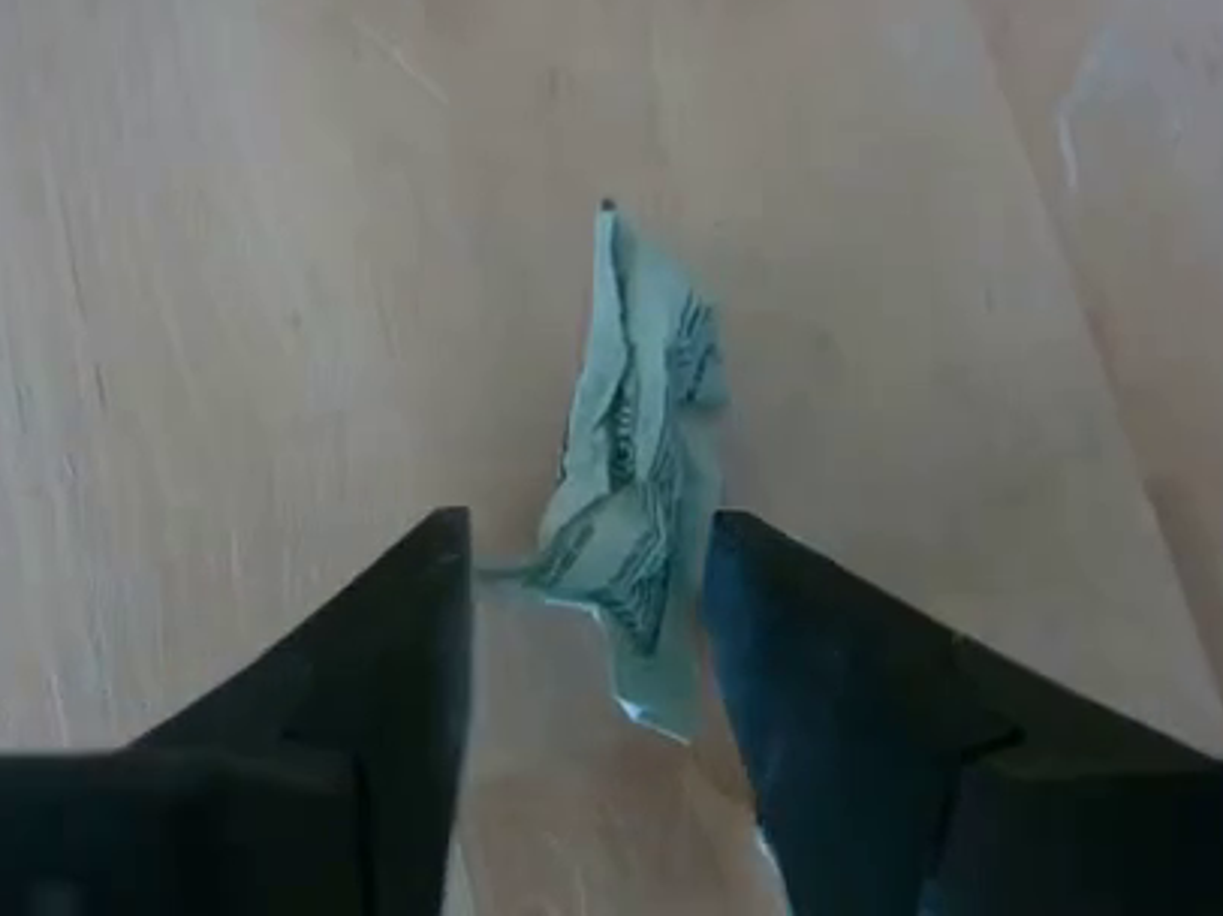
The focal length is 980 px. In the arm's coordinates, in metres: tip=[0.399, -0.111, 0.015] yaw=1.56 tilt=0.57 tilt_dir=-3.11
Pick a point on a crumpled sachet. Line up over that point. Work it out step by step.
Crumpled sachet: at (609, 583)
Going straight down, the gripper lands at: (595, 552)
Error right in the image: about 0.001 m
Error up in the image: about -0.003 m
Image right, in the arm's axes = (cos(yaw), sin(yaw)) = (cos(1.56), sin(1.56)) = (0.011, 1.000)
Image up, in the arm's axes = (-sin(yaw), cos(yaw)) = (-1.000, 0.011)
Move = error right * image right + error up * image up = 0.001 * (0.011, 1.000) + (-0.003) * (-1.000, 0.011) = (0.003, 0.001) m
Target = tip + move = (0.399, -0.111) + (0.003, 0.001) = (0.402, -0.110) m
Length of the move = sqrt(0.003^2 + 0.001^2) = 0.003 m
Lined up before moving (within 0.02 m)? 0.003 < 0.02, so yes
